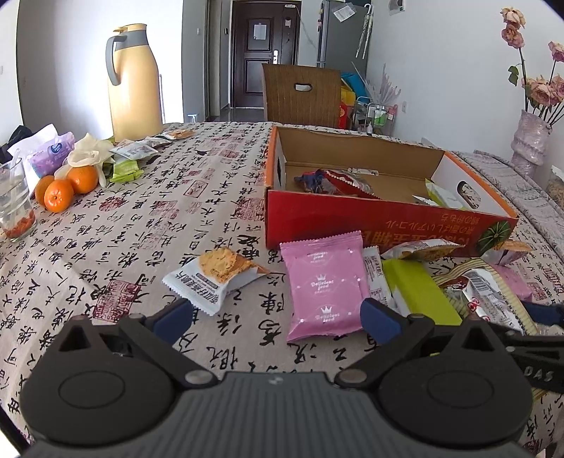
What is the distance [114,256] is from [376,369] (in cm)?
27.5

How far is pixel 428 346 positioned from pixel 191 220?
282mm

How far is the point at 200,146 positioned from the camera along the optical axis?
514mm

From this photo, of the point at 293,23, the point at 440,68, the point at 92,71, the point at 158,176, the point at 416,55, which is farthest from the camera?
the point at 293,23

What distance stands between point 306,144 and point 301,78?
885mm

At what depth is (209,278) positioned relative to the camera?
0.714 ft

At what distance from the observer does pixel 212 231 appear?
0.29 m

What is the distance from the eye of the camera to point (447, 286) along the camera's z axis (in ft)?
0.67

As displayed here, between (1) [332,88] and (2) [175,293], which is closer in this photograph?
(2) [175,293]

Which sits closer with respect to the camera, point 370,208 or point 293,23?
point 370,208

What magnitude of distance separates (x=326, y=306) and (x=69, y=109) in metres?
3.77

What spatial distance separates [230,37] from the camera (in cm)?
357.8

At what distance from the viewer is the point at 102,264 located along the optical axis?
0.770 ft

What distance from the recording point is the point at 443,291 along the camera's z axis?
0.20m

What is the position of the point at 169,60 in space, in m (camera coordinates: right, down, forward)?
(-1.105, -1.787, 2.089)

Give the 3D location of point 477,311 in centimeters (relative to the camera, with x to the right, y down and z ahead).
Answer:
(17.0, 6.5, 17.0)

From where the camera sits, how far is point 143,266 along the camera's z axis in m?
0.24

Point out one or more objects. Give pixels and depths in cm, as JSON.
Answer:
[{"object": "pink packet", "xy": [325, 282], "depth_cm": 20.3}]
